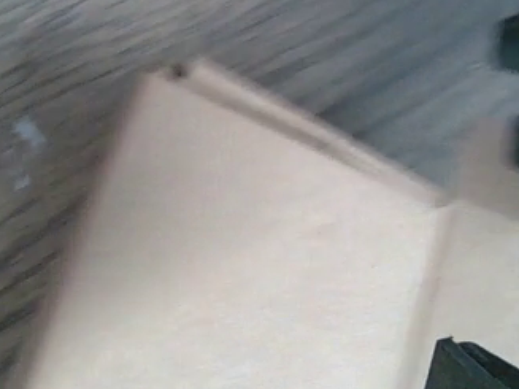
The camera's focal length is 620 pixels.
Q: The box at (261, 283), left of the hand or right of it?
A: Should be right.
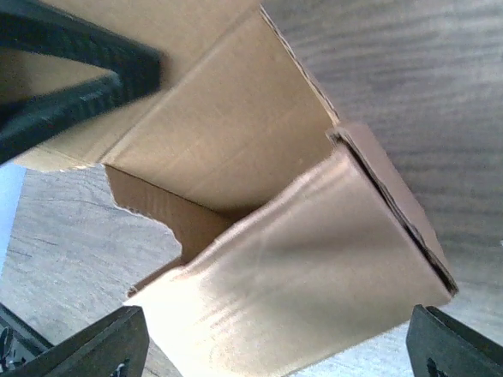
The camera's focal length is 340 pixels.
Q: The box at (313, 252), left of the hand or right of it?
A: Should be right.
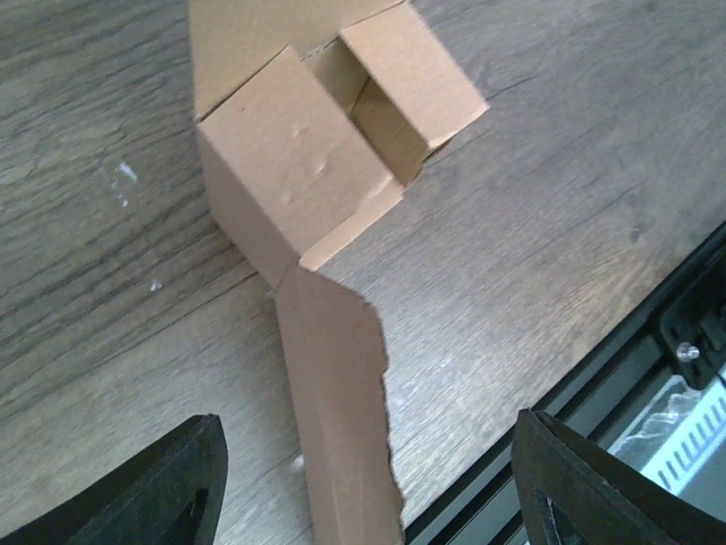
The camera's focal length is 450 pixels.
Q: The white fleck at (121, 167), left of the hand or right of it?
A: Should be left.
